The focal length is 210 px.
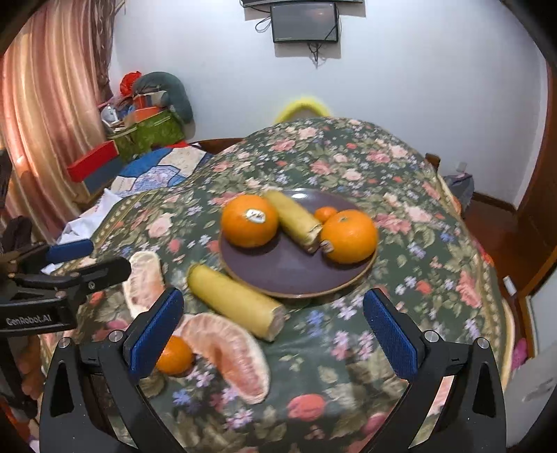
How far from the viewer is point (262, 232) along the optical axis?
238 millimetres

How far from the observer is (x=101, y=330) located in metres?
0.16

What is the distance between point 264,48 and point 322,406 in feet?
5.22

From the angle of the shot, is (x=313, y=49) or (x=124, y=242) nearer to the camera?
(x=124, y=242)

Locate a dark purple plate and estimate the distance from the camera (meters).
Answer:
(279,268), 0.239 meters

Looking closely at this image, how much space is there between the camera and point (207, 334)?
170mm

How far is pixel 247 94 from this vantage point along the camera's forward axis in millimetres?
1278

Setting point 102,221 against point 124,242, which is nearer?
point 124,242

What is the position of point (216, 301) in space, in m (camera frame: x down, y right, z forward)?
(0.065, -0.052, 0.189)

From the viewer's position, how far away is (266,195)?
291 millimetres

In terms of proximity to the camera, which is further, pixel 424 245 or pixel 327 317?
pixel 424 245

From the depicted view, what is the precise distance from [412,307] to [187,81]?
5.967 ft

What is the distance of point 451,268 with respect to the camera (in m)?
0.22

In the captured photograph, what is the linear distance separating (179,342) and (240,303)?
0.215ft

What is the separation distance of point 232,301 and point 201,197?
8.97 inches

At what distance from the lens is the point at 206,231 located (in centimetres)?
28.7

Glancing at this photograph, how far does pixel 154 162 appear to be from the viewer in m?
0.89

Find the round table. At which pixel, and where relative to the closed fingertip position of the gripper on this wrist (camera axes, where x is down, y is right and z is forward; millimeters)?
[400, 195], offset (-102, 233, 211)

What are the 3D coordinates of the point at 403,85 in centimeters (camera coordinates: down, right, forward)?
(-91.8, 83.2, 93.6)

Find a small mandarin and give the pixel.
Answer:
(325, 213)
